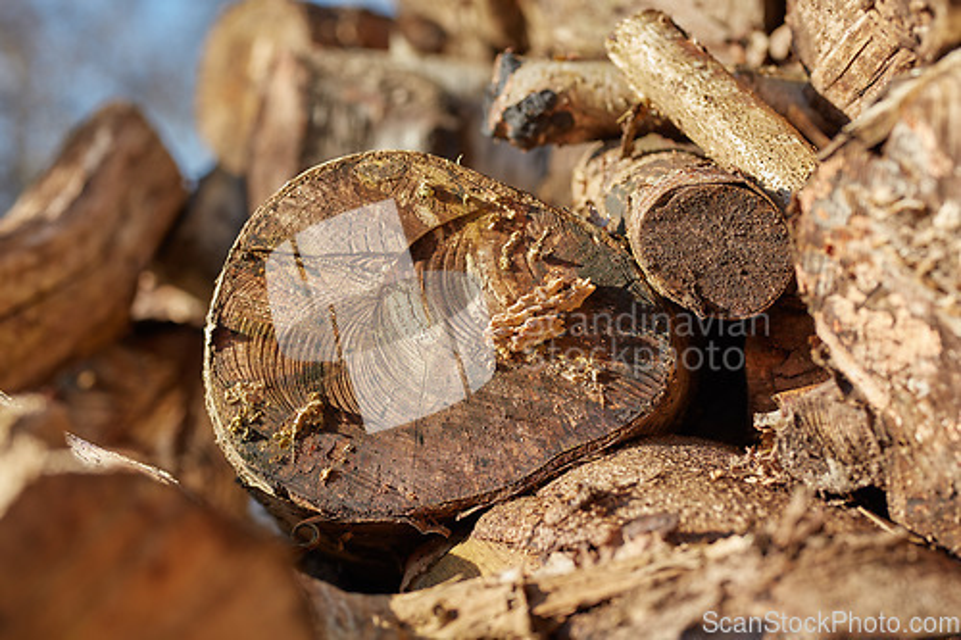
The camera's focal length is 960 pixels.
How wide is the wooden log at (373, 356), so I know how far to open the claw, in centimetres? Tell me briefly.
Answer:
That'd be about 25.3 cm.
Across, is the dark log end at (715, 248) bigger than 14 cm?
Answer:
No.
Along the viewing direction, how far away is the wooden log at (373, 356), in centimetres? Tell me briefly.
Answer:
Roughly 52.0 cm from the viewpoint.
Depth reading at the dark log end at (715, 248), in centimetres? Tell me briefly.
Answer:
Around 48.2 cm.
